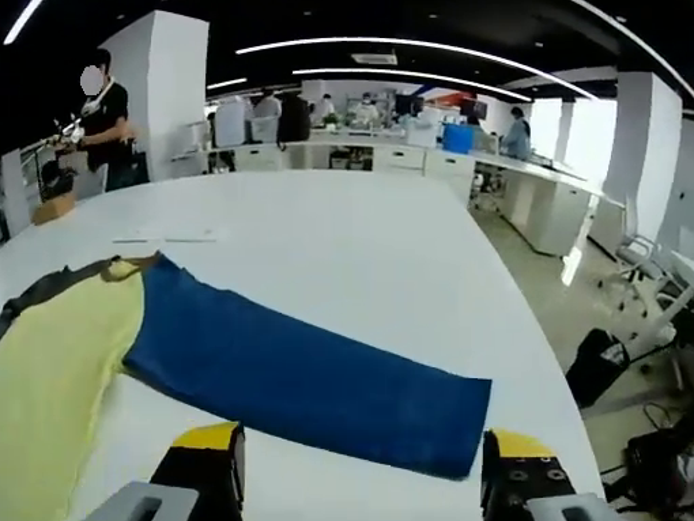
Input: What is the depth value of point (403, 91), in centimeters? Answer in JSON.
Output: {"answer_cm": 502.5}
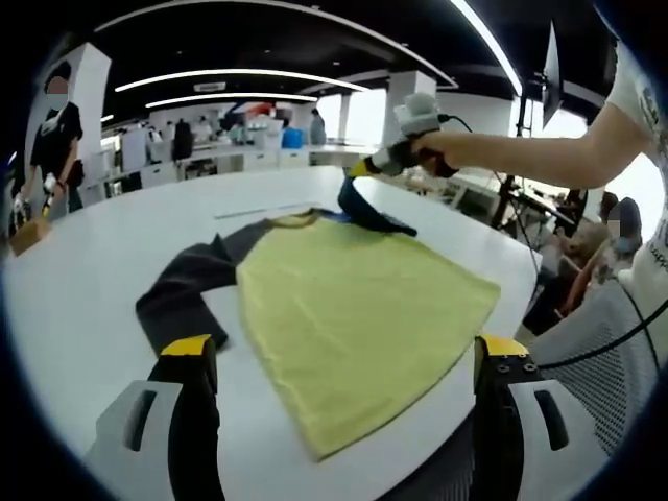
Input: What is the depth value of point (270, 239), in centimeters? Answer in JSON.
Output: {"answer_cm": 39.0}
